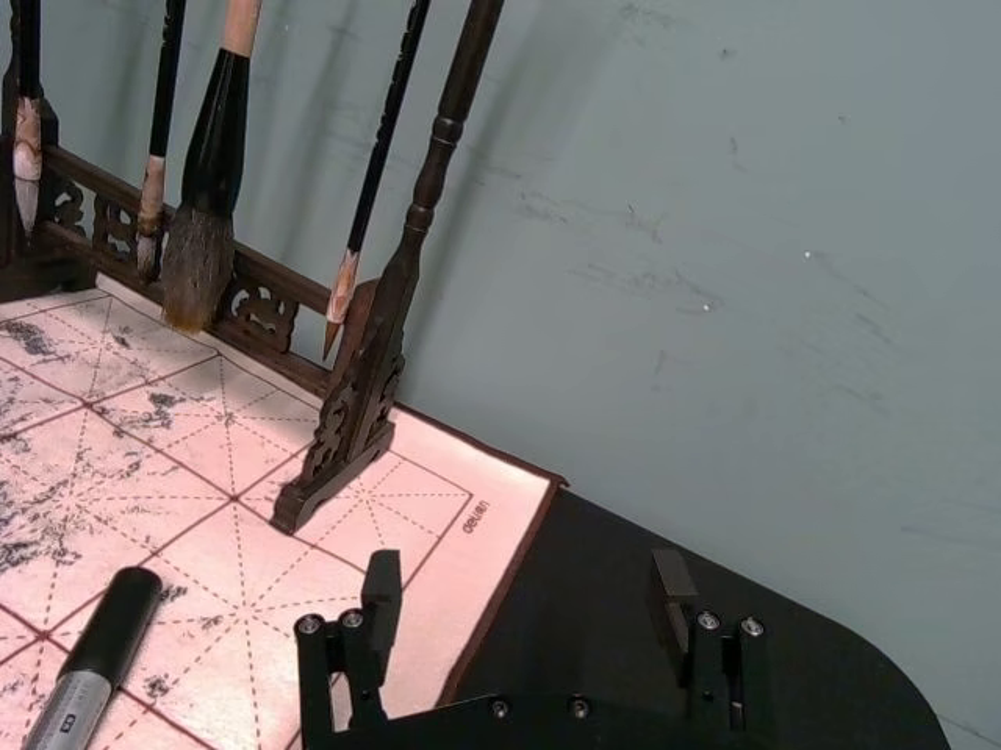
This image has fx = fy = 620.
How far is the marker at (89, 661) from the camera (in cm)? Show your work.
Physical size ≈ 1.9 cm
Endpoints: (72, 651), (121, 679)
Size in the image = √((121 − 72)² + (679 − 651)²) = 56 px
Depth = focal length × physical size / size in the image = 620 × 1.9 / 56 = 21.0 cm
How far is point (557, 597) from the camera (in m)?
0.332
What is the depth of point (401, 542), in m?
0.330
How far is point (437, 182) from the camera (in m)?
0.274
